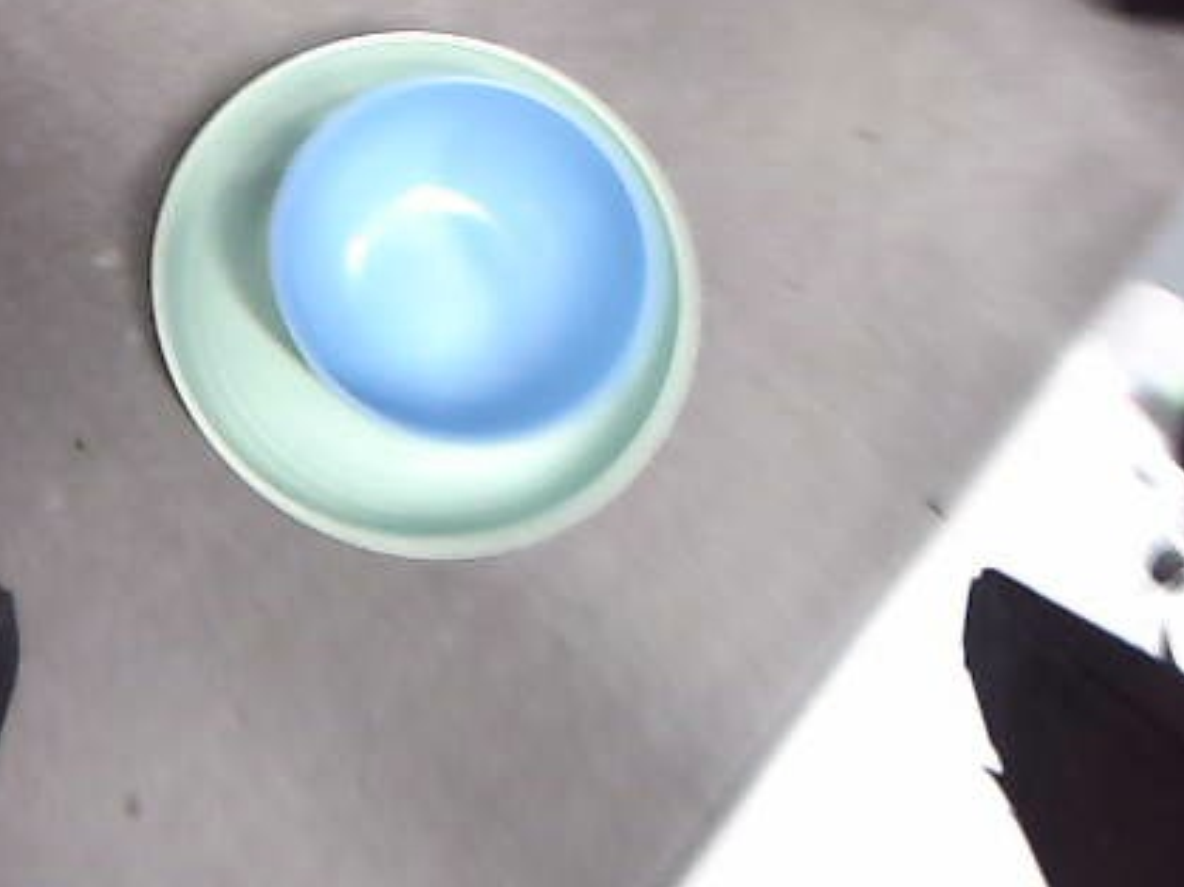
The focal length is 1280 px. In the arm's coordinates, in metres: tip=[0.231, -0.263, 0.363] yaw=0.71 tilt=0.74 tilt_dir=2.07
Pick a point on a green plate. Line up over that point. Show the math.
Green plate: at (371, 484)
Where the gripper would land: (316, 745)
Gap right in the image ~ 0.015 m
Gap up in the image ~ 0.088 m
Image right, in the arm's axes = (cos(yaw), sin(yaw)) = (cos(0.71), sin(0.71)) = (0.758, 0.652)
Image up, in the arm's axes = (-sin(yaw), cos(yaw)) = (-0.652, 0.758)
Move = gap right * image right + gap up * image up = 0.015 * (0.758, 0.652) + 0.088 * (-0.652, 0.758) = (-0.046, 0.076) m
Target = tip + move = (0.231, -0.263) + (-0.046, 0.076) = (0.185, -0.187) m
Distance to move = sqrt((-0.046)**2 + 0.076**2) = 0.089 m
Lined up to begin with (within 0.02 m)? 0.089 >= 0.02, so no
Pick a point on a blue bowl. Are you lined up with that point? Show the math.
Blue bowl: at (464, 281)
Where the gripper would land: (316, 745)
Gap right in the image ~ 0.049 m
Gap up in the image ~ 0.170 m
Image right, in the arm's axes = (cos(yaw), sin(yaw)) = (cos(0.71), sin(0.71)) = (0.758, 0.652)
Image up, in the arm's axes = (-sin(yaw), cos(yaw)) = (-0.652, 0.758)
Move = gap right * image right + gap up * image up = 0.049 * (0.758, 0.652) + 0.170 * (-0.652, 0.758) = (-0.074, 0.161) m
Target = tip + move = (0.231, -0.263) + (-0.074, 0.161) = (0.157, -0.102) m
Distance to move = sqrt((-0.074)**2 + 0.161**2) = 0.177 m
Lined up (within 0.02 m)? 0.177 >= 0.02, so no
